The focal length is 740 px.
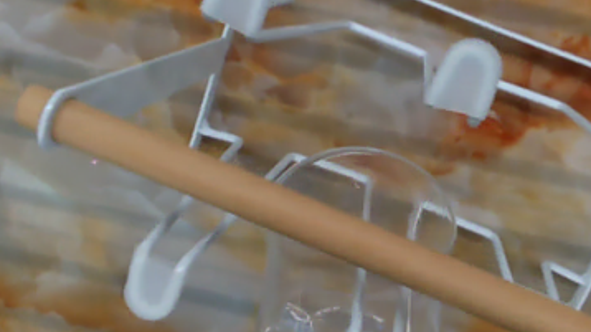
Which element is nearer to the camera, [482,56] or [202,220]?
[482,56]

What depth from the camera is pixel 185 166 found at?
23.0 centimetres

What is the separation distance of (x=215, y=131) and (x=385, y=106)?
9.7 cm

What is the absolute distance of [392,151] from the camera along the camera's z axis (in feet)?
1.346

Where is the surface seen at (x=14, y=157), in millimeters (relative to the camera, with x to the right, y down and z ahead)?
(-166, -5, 455)

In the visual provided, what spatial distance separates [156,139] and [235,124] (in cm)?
19.0

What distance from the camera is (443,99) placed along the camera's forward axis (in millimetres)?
230

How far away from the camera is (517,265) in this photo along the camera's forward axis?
413 millimetres

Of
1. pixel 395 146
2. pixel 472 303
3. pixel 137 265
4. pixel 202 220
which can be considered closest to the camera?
pixel 472 303

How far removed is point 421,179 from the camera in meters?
0.411

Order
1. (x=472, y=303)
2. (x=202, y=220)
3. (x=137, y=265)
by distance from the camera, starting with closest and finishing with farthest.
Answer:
(x=472, y=303) < (x=137, y=265) < (x=202, y=220)

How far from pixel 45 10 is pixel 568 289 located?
0.331 metres

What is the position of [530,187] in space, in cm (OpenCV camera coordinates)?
(12.9, 1.2, 40.1)

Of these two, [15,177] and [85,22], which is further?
[15,177]

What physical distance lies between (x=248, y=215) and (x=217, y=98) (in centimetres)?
20.0

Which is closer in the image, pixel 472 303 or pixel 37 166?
pixel 472 303

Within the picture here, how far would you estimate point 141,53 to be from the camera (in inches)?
16.65

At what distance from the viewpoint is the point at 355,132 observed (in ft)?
1.350

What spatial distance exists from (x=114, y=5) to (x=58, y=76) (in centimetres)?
5.4

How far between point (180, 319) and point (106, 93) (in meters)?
0.234

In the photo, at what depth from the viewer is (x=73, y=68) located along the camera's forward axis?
17.05 inches

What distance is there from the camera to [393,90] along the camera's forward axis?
1.315 ft

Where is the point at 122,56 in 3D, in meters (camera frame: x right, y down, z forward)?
(-0.096, -0.061, 0.426)
